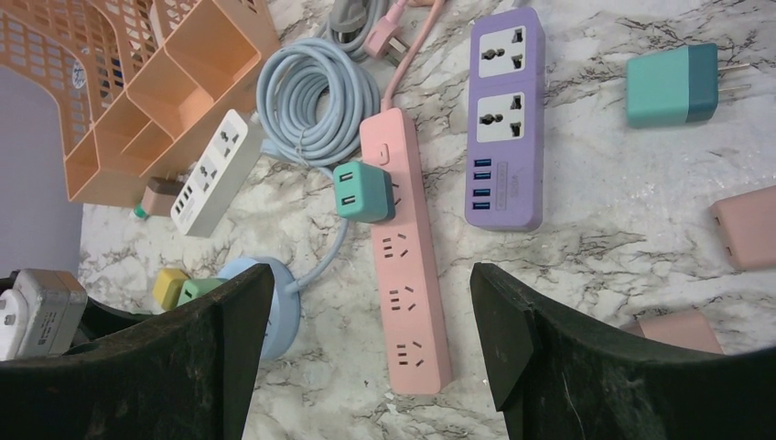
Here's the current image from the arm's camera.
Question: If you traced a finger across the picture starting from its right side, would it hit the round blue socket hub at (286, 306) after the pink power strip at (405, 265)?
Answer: yes

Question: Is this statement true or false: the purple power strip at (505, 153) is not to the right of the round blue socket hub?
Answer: false

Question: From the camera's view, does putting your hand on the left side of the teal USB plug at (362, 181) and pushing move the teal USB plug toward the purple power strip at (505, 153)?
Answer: yes

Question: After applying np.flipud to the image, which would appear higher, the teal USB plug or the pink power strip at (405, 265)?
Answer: the pink power strip

